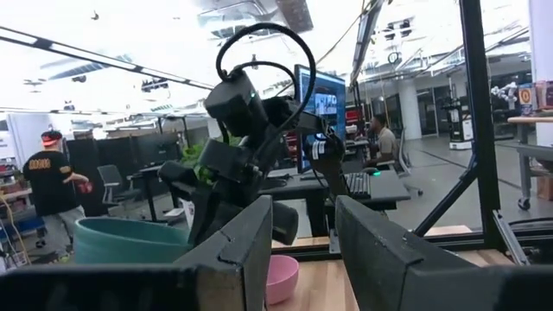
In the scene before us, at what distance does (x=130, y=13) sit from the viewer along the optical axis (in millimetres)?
3795

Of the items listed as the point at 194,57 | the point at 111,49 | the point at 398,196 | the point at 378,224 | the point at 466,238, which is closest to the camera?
the point at 378,224

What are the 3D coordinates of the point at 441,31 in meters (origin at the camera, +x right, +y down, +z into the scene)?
(2.963, -2.312, 5.042)

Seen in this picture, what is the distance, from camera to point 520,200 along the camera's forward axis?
322.5cm

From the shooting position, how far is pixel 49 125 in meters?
5.217

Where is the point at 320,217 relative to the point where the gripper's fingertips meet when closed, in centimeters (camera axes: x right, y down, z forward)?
(18.5, 25.3, 119.1)

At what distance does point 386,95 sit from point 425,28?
1339 millimetres

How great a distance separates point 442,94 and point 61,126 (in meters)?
7.254

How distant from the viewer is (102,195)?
5147 mm

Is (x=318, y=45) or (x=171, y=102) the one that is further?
(x=171, y=102)

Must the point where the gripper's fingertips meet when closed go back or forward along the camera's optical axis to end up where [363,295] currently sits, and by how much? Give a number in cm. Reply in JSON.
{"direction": "back", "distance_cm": 3.0}

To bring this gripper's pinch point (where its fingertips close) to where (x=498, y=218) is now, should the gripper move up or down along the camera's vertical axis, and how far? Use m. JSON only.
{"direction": "down", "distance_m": 0.141}

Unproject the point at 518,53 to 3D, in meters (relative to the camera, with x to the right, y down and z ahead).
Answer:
(3.295, -1.450, 3.808)

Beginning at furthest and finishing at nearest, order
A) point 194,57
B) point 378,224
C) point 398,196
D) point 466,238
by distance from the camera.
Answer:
point 194,57
point 398,196
point 466,238
point 378,224

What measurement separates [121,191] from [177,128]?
5.212 feet

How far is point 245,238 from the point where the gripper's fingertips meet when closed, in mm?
43

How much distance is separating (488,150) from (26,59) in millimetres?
6197

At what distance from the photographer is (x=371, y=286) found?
0.074 m

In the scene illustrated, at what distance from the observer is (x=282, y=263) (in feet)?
2.464

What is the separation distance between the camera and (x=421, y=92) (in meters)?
5.243

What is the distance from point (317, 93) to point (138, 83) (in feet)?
17.449

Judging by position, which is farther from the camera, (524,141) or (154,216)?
(154,216)

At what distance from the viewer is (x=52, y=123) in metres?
5.247

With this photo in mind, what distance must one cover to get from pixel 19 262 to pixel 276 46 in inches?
189.43

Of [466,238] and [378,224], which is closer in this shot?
[378,224]

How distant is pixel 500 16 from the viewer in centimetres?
400.6

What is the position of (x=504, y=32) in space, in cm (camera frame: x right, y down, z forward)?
(327.0, -183.4, 402.5)
